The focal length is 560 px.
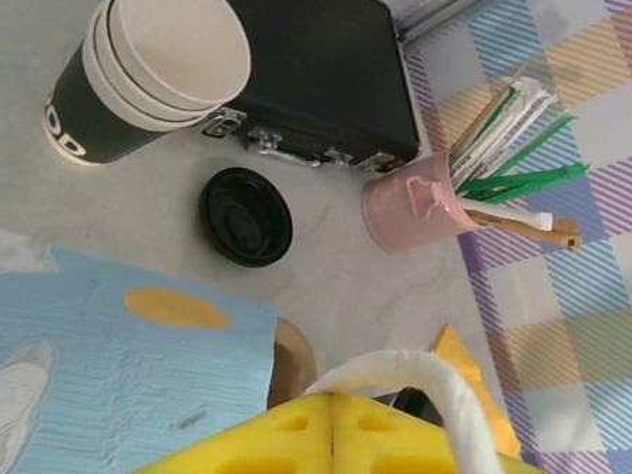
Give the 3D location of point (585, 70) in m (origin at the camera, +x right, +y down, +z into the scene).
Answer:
(0.347, -0.214, 0.698)

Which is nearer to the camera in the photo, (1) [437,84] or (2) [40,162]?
(2) [40,162]

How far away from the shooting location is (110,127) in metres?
0.347

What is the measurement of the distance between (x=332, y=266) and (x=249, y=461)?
1.618 feet

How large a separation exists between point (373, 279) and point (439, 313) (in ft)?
0.394

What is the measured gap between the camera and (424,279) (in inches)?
26.56

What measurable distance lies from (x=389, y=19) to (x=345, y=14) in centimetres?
8.5

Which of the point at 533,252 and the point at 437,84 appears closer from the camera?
the point at 533,252

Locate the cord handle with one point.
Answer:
[451, 412]

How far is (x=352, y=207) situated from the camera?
61.4 cm

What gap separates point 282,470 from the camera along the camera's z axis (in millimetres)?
72

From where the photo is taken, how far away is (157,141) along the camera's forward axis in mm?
458

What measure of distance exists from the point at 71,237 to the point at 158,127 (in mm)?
109

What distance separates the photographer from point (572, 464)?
753 mm

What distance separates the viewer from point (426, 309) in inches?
25.88

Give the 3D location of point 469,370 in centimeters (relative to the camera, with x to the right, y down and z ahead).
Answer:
(18.5, 16.1, 67.5)

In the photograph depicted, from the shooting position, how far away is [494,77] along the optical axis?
781 millimetres

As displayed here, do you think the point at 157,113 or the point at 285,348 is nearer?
the point at 157,113
